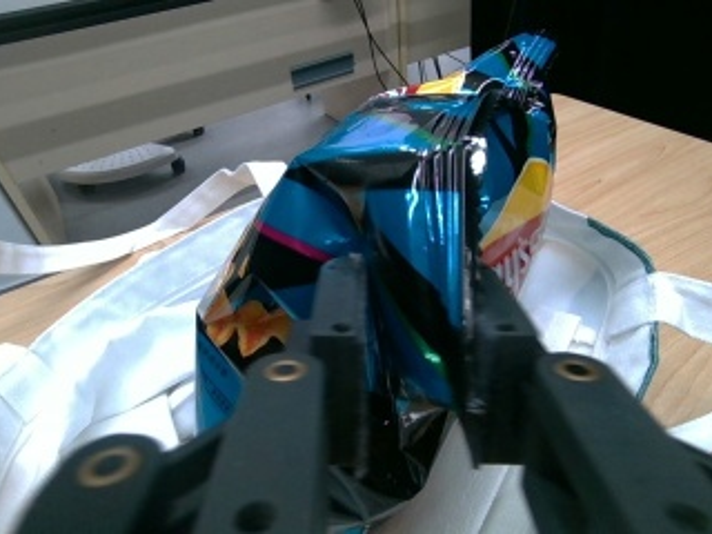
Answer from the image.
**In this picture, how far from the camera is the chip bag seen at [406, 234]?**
about 10.1 cm

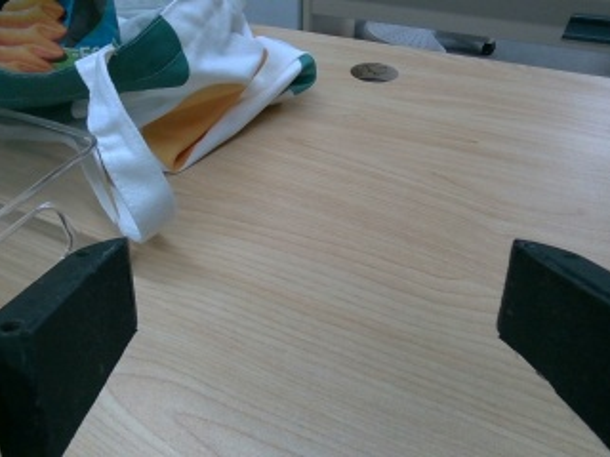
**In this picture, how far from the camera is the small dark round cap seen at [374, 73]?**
about 43.5 cm

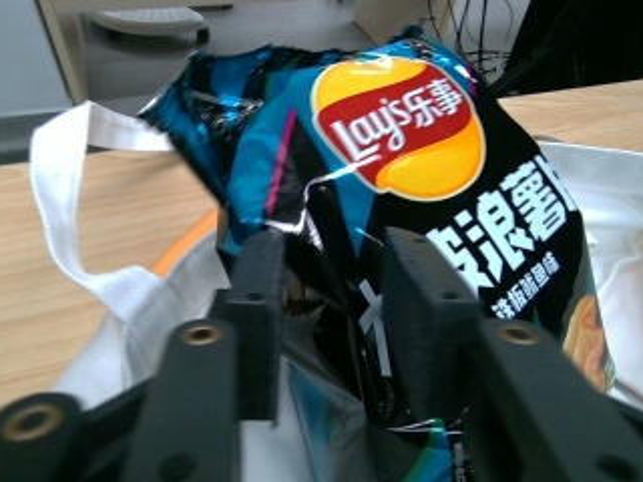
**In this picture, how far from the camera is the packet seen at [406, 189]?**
about 11.4 cm

